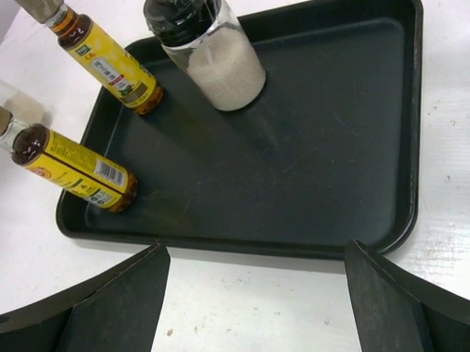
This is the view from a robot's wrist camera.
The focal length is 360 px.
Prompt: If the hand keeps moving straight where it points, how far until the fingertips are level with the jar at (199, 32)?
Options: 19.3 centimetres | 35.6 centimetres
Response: 19.3 centimetres

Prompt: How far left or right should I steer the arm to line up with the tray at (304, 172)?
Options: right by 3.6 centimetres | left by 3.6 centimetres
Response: right by 3.6 centimetres

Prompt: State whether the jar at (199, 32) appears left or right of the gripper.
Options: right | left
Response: left

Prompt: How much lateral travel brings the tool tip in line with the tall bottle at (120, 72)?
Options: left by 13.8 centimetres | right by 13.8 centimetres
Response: left by 13.8 centimetres

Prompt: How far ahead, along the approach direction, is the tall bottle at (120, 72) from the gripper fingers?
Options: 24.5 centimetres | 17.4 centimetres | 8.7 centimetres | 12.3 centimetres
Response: 24.5 centimetres

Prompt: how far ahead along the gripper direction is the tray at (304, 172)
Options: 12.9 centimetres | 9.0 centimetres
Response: 12.9 centimetres

